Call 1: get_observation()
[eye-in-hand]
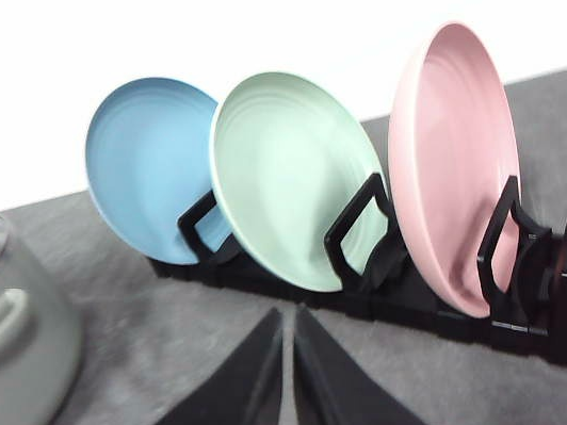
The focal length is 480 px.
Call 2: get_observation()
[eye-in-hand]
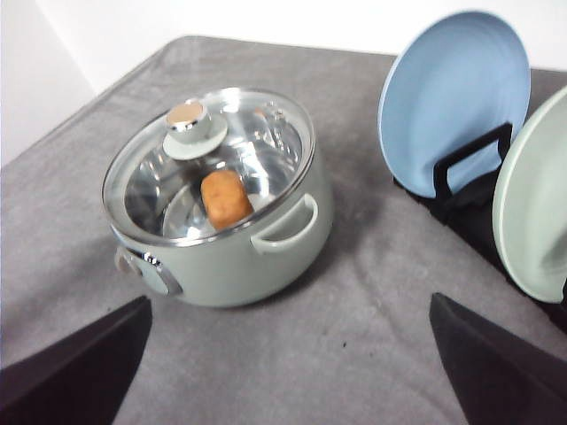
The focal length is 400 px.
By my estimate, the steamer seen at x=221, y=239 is 36 cm from the camera.
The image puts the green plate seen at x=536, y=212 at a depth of 37 cm.
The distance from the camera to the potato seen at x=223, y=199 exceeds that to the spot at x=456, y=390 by 35 cm.
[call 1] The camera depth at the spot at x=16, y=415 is 35 cm.
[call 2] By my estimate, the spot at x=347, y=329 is 42 cm from the camera.
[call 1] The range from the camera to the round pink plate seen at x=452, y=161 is 38 cm.
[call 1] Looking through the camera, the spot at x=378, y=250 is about 42 cm away.
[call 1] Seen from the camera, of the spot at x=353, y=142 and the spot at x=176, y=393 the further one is the spot at x=353, y=142.
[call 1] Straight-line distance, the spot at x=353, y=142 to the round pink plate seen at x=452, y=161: 11 cm.
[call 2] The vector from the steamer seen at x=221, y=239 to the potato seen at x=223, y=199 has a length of 10 cm.
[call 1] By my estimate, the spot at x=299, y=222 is 43 cm from the camera.
